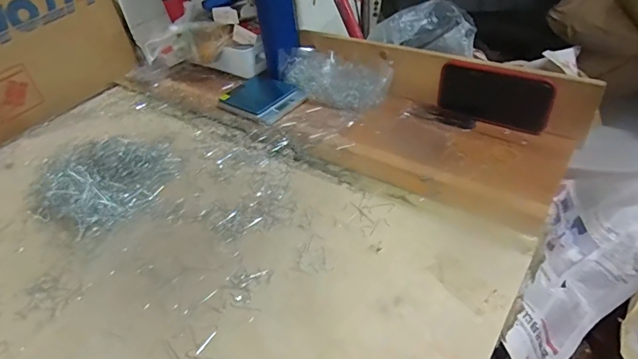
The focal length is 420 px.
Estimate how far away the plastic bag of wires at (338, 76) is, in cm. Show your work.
Opposite edges: (283, 67), (388, 90)
Actual size across the line of sight ≈ 18.3 cm
Size in the image = sqrt((388 - 283)^2 + (90 - 67)^2) = 107 px
Depth = focal length * actual size / size in the image = 420 * 18.3 / 107 = 71.8 cm
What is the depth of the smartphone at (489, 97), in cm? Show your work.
Opposite edges: (438, 85), (551, 110)
Actual size across the line of sight ≈ 16.5 cm
Size in the image = sqrt((551 - 438)^2 + (110 - 85)^2) = 116 px
Depth = focal length * actual size / size in the image = 420 * 16.5 / 116 = 59.7 cm
